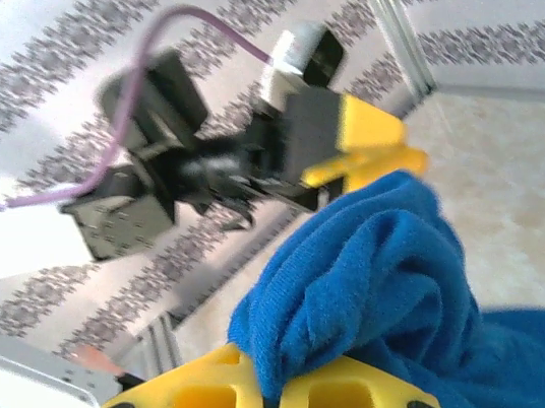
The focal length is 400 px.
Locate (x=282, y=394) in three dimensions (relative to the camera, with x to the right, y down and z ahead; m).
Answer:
(0.002, 0.032, 0.066)

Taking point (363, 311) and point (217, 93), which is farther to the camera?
point (217, 93)

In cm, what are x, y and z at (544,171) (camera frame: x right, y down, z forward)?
(35.8, -4.3, 53.2)

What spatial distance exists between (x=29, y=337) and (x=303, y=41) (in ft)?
2.426

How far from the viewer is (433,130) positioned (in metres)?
0.730

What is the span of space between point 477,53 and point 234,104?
1.445 feet

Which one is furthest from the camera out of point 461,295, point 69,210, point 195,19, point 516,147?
point 195,19

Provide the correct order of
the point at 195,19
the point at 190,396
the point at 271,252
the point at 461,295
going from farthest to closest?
the point at 271,252
the point at 195,19
the point at 461,295
the point at 190,396

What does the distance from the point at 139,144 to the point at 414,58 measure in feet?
2.332

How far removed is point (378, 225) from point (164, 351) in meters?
0.732

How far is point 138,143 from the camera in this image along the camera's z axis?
30.0cm

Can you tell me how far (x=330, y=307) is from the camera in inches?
2.68

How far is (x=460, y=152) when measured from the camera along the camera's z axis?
0.648 meters

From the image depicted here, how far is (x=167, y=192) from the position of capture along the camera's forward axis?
327mm

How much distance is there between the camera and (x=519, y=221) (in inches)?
19.68

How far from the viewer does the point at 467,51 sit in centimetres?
72.8

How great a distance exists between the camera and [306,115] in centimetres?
23.4

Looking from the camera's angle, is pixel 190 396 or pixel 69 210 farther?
pixel 69 210

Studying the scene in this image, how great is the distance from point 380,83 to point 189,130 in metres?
0.656

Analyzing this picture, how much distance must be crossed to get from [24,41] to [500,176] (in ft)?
2.363

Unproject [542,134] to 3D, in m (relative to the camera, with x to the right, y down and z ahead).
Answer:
(0.385, -0.099, 0.577)

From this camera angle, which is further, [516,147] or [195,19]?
[195,19]

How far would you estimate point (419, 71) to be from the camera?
84.9cm
